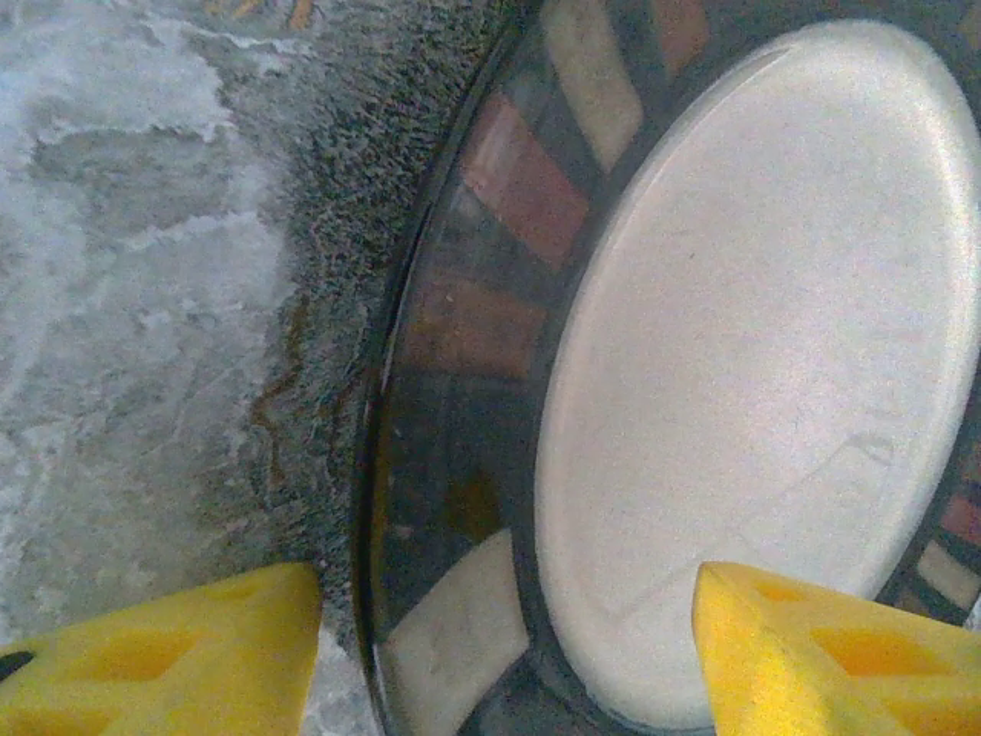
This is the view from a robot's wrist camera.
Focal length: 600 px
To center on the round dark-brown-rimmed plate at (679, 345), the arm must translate right.
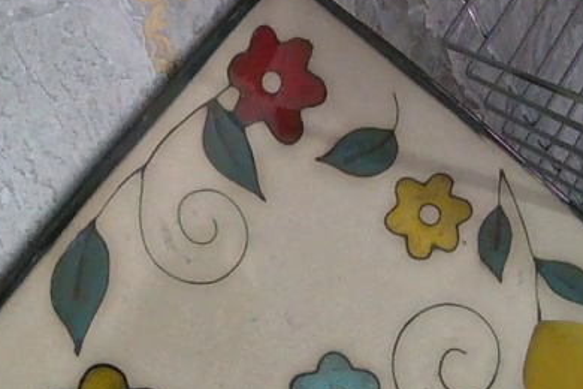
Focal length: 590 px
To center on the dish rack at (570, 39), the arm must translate right.
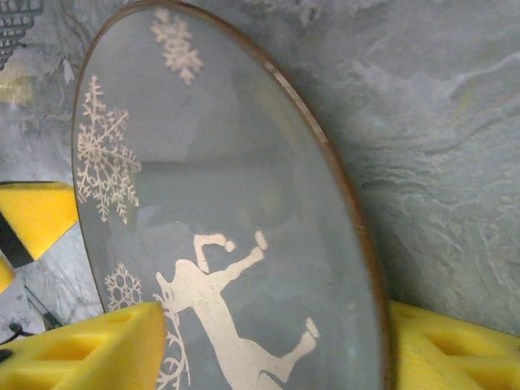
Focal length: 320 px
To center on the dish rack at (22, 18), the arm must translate left.
